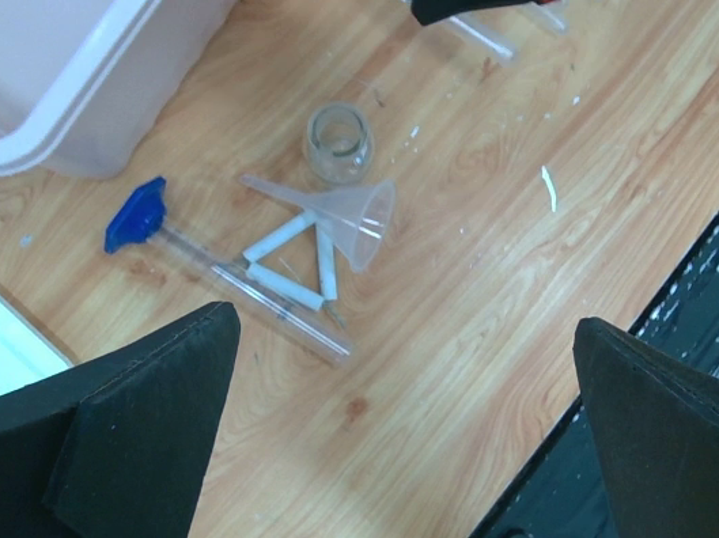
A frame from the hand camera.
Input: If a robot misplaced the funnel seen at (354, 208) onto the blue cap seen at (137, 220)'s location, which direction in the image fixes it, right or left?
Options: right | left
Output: right
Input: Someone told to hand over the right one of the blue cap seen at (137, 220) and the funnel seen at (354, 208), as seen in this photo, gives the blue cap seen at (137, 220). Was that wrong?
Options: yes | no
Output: yes
